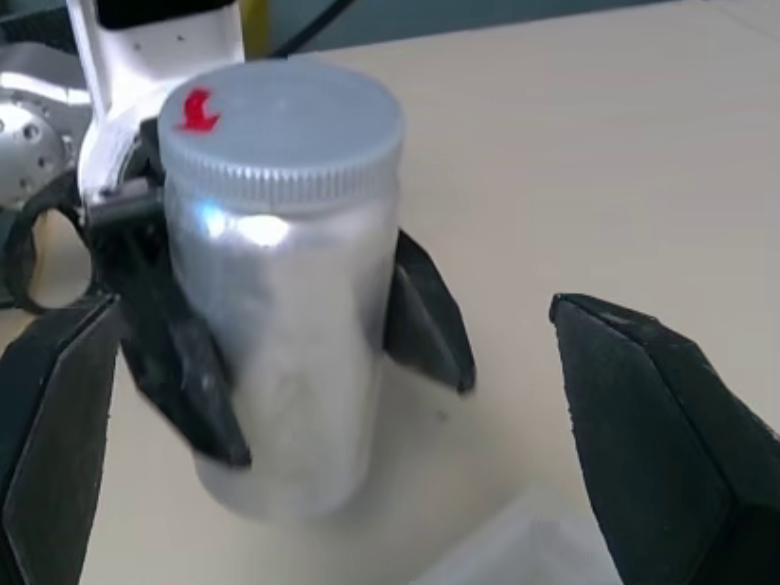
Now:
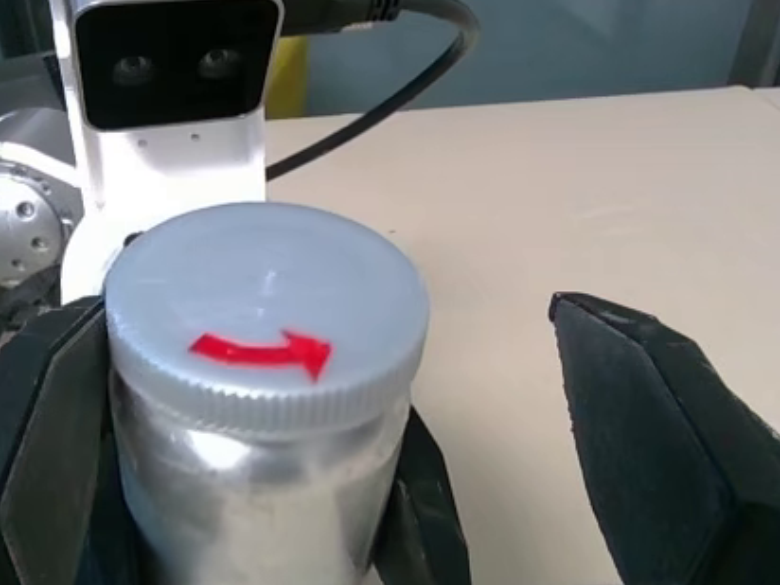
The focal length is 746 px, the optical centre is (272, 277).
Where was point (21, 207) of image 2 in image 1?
[27, 129]
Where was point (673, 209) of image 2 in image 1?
[626, 121]
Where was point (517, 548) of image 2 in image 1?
[511, 425]
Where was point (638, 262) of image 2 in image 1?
[599, 170]
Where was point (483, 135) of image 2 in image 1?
[441, 70]
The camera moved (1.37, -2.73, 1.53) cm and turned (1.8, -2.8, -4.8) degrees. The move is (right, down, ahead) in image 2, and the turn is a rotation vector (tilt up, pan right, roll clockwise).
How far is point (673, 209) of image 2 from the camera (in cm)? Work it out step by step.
Same point in image 1: (626, 121)
Lens distortion: small
Corrected for the turn = (626, 121) rotated by (-1.8, 2.8, 4.8) degrees = (681, 174)
Shift in y = 174 - 209 = -35 px
Pixels from centre = 174 - 277 = -103 px
Depth = (focal length × move down - pixels from centre × move ahead) / shift = (746 × (-2.73) - (-103) × 1.53) / (-35) = (-2036.58 - (-157.59)) / (-35) = -1878.99 / (-35) = 53.7 cm
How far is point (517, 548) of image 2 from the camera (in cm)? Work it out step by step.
Same point in image 1: (511, 425)
Lens distortion: small
Corrected for the turn = (511, 425) rotated by (-1.8, 2.8, 4.8) degrees = (539, 474)
Shift in y = 474 - 548 = -74 px
Pixels from centre = 474 - 277 = 197 px
Depth = (focal length × move down - pixels from centre × move ahead) / shift = (746 × (-2.73) - 197 × 1.53) / (-74) = (-2036.58 - 301.41) / (-74) = -2337.99 / (-74) = 31.6 cm
